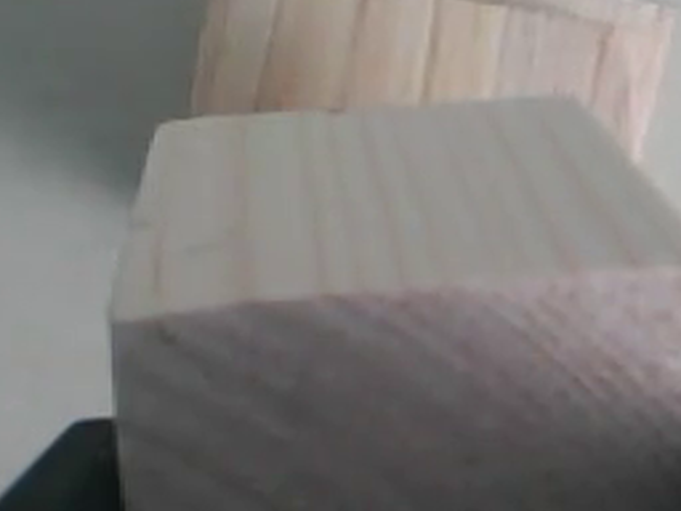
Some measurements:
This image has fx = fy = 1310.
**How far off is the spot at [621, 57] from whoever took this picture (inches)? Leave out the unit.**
6.8

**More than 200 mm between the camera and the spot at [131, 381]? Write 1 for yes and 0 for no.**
0

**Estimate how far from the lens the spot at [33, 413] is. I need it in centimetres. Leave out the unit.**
33.9

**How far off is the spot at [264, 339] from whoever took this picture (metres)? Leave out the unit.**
0.103

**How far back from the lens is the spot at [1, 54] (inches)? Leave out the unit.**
12.8

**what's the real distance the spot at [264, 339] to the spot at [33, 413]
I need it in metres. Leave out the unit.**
0.249

